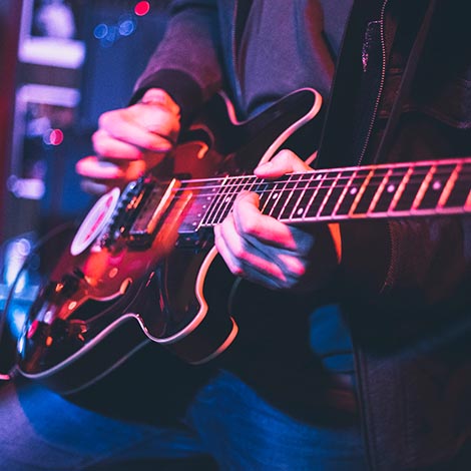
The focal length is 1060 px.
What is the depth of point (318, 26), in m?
1.242
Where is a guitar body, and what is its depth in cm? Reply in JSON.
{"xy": [155, 258], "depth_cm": 117.3}
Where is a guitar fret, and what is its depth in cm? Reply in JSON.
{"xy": [411, 187], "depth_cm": 88.1}
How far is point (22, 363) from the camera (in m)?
1.237
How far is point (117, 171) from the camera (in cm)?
133.9
